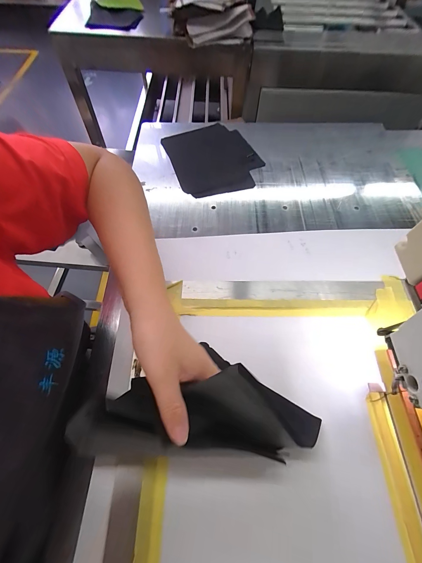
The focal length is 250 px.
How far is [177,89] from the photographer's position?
5.661 ft

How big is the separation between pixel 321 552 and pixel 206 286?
292mm

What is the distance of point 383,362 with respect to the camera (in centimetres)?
31.1

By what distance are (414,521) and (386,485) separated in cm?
3.0

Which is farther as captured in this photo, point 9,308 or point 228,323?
point 228,323

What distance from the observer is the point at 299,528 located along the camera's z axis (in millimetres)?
242

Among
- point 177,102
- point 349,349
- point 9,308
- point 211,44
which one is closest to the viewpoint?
point 9,308

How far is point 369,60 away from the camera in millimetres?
692

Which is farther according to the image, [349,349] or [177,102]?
[177,102]

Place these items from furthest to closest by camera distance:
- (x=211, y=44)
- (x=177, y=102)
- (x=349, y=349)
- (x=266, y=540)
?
(x=177, y=102) > (x=211, y=44) > (x=349, y=349) > (x=266, y=540)

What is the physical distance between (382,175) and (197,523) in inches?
22.85

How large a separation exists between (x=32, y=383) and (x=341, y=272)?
388 mm

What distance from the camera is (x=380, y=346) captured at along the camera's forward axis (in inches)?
12.45

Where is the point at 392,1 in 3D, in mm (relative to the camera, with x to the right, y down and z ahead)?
(621, -956, 869)

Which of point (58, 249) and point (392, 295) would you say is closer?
point (392, 295)

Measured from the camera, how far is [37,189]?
0.25 meters

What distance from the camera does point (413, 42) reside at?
0.70 metres

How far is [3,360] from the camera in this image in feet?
0.64

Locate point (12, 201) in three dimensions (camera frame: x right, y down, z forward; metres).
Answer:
(-0.180, -0.072, 0.231)

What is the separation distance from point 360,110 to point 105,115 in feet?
6.69

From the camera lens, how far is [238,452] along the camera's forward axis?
22.9cm

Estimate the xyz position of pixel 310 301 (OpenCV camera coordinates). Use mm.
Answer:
(135, 27, 346)

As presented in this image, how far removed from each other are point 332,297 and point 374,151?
36.2 centimetres
